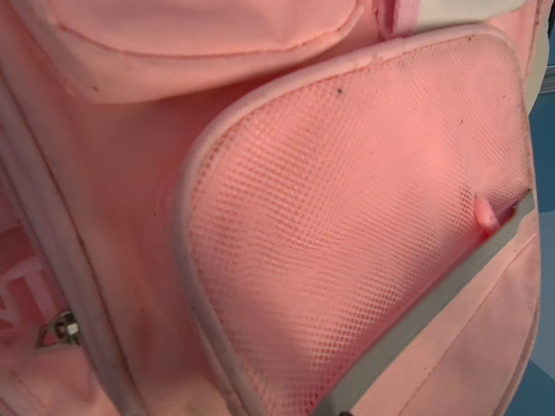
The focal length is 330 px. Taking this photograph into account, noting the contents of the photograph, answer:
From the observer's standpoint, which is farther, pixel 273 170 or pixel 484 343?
pixel 484 343

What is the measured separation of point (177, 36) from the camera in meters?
0.078

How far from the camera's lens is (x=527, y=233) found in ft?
0.678

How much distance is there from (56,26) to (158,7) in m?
0.023

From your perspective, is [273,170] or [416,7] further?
[416,7]

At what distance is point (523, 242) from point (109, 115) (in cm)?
22.5

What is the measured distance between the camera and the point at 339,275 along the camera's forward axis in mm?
111

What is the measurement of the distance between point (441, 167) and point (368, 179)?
2.06 inches

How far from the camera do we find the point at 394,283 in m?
0.125

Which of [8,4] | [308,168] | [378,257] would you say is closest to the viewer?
[8,4]

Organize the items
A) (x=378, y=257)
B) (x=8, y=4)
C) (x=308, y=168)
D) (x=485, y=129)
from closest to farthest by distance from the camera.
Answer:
(x=8, y=4) → (x=308, y=168) → (x=378, y=257) → (x=485, y=129)

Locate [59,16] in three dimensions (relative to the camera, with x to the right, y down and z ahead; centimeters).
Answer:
(-4.7, -3.9, 6.7)

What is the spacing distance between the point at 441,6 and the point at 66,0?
5.60 inches

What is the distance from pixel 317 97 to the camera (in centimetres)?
9.8

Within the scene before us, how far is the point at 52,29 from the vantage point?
0.067 metres

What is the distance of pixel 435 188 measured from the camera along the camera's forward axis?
0.149 m

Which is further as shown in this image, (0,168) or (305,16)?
(305,16)

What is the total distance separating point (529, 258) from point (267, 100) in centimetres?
20.5

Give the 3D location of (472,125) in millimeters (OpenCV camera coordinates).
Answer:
(92, -36, 169)

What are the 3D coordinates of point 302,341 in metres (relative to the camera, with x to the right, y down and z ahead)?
(0.007, 0.039, 0.101)

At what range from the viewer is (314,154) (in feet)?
0.329

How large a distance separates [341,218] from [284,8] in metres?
0.062

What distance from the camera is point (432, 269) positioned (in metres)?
0.141
